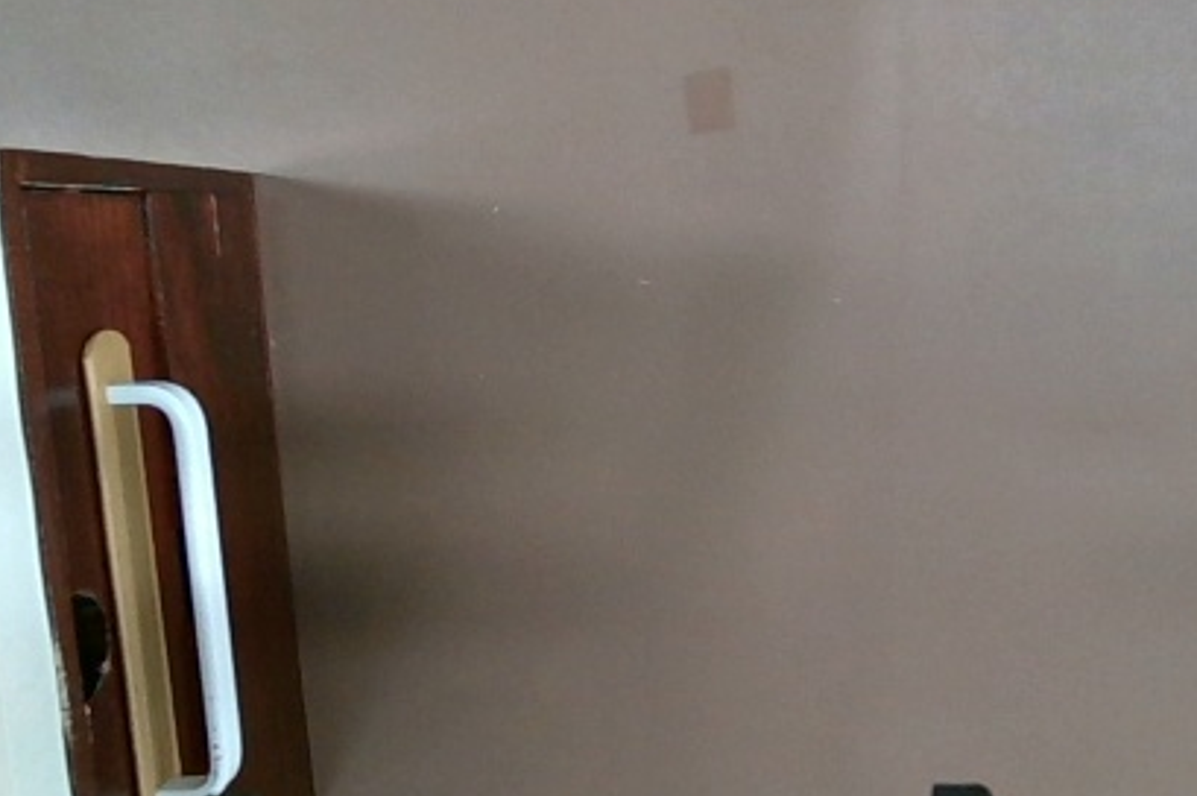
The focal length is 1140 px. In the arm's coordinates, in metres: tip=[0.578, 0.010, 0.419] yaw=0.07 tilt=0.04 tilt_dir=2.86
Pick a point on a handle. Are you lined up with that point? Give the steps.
Handle: at (194, 577)
Spot straight below the gripper: (672, 366)
Error right in the image ≈ -0.180 m
Error up in the image ≈ -0.059 m
Image right, in the arm's axes = (cos(yaw), sin(yaw)) = (cos(0.07), sin(0.07)) = (0.998, 0.070)
Image up, in the arm's axes = (-sin(yaw), cos(yaw)) = (-0.070, 0.998)
Move = error right × image right + error up × image up = -0.180 × (0.998, 0.070) + (-0.059) × (-0.070, 0.998) = (-0.176, -0.071) m
Goal = tip + move = (0.578, 0.010) + (-0.176, -0.071) = (0.402, -0.061) m
Length of the move = √((-0.176)² + (-0.071)²) = 0.190 m
Lined up (within 0.02 m)? 0.190 ≥ 0.02, so no
